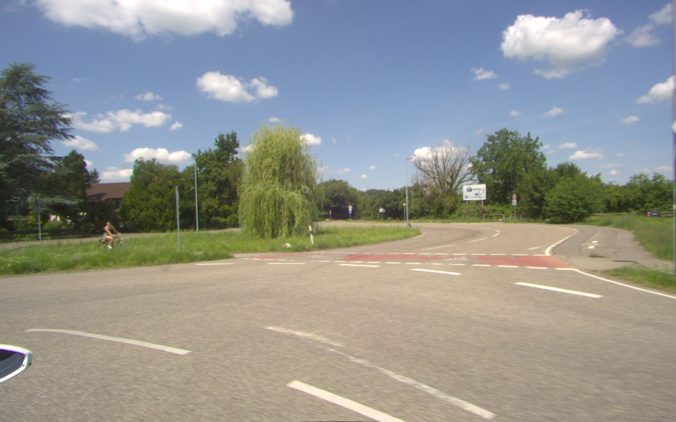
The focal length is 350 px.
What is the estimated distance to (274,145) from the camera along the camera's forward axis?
90.3ft

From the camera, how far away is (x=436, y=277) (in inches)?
330

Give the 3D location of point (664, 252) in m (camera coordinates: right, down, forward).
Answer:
(10.34, 1.07, 10.95)

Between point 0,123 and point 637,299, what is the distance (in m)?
44.6

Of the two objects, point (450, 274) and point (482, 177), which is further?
point (482, 177)

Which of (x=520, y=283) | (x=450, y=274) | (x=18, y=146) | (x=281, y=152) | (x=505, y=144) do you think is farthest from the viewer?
(x=505, y=144)

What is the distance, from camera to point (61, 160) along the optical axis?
36.7 meters

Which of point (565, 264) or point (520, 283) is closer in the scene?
point (520, 283)

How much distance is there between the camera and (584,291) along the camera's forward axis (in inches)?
264

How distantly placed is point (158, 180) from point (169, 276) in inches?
1445

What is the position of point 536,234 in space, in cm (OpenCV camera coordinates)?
(1311, 106, 2286)

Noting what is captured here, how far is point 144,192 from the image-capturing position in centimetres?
4170

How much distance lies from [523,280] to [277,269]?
272 inches

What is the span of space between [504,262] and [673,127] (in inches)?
208

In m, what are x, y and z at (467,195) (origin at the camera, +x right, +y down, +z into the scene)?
(18.45, -3.01, 49.31)

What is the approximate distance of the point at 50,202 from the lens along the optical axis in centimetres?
3570

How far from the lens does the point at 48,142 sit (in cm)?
3325

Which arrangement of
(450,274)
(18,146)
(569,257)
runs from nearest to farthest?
(450,274) → (569,257) → (18,146)

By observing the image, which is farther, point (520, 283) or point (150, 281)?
point (150, 281)

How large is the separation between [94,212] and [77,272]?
37.1 metres

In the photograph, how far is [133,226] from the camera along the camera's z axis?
138 ft

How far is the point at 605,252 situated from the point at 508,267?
591 centimetres

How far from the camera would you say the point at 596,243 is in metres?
15.3
